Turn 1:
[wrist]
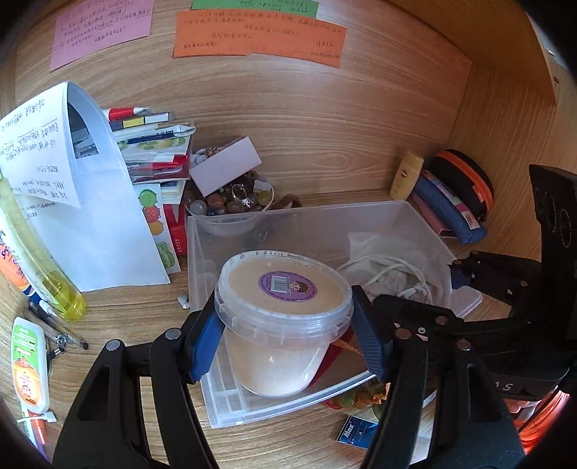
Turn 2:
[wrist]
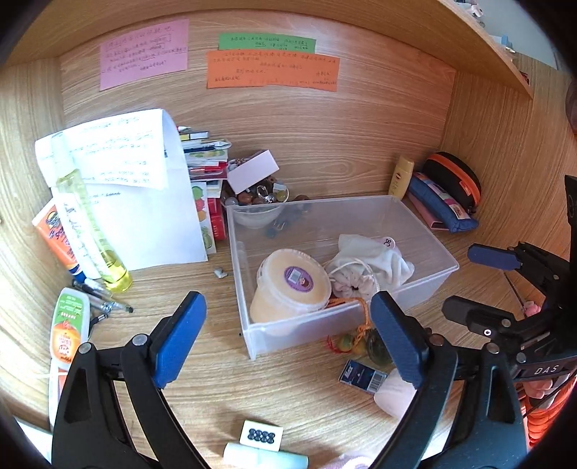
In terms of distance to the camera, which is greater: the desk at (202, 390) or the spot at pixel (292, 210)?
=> The spot at pixel (292, 210)
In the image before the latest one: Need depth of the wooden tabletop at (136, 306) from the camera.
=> 183 millimetres
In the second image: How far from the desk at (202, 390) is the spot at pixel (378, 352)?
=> 177 millimetres
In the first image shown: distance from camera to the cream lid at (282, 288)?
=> 100 millimetres
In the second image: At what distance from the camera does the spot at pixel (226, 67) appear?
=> 245 millimetres
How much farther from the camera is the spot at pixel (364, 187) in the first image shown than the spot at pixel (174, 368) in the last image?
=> 331 millimetres
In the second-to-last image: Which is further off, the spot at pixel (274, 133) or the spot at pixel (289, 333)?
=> The spot at pixel (274, 133)
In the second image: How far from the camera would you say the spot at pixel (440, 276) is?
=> 202 millimetres
